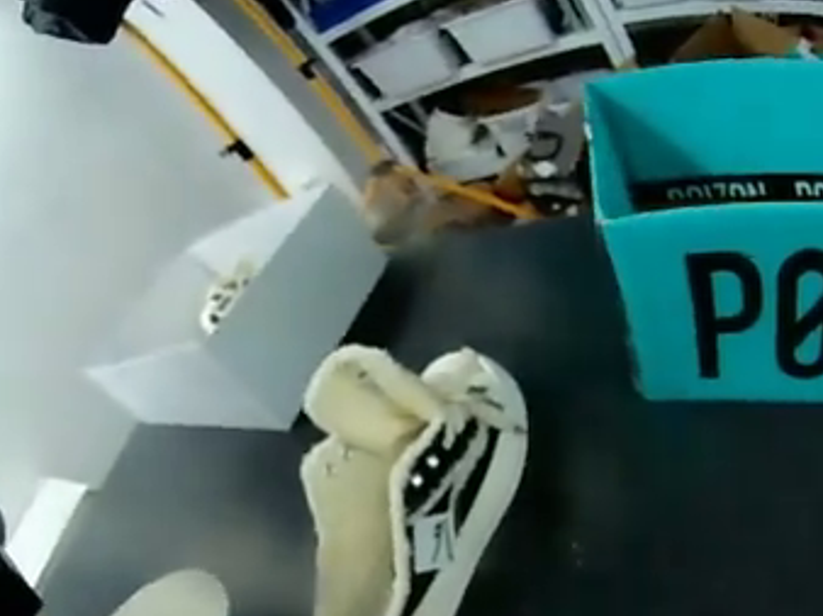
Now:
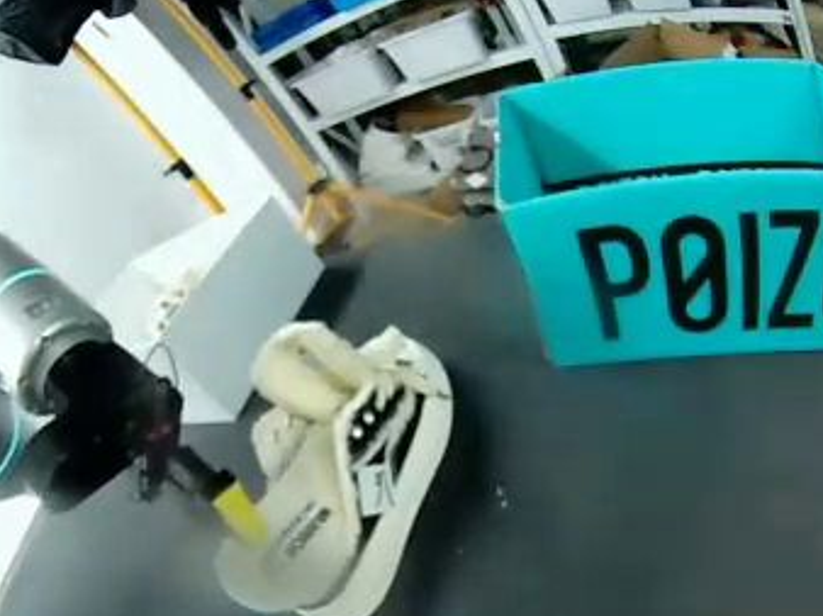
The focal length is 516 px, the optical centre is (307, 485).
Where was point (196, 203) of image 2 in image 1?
[254, 184]
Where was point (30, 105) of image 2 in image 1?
[81, 84]
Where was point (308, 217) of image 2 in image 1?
[371, 200]
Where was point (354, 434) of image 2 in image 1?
[413, 483]
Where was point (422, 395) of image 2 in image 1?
[496, 430]
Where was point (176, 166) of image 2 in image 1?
[234, 147]
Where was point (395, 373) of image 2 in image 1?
[467, 404]
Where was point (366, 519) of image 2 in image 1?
[420, 577]
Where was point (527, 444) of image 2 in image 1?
[608, 493]
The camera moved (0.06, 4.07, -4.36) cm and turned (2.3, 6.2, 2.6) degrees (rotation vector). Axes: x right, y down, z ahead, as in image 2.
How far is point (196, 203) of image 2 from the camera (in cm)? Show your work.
In image 1: (254, 184)
Lens distortion: too large to triangulate
Estimated depth: about 195.1 cm
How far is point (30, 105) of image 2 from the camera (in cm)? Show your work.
In image 1: (81, 84)
Lens distortion: too large to triangulate
Estimated depth: about 133.5 cm
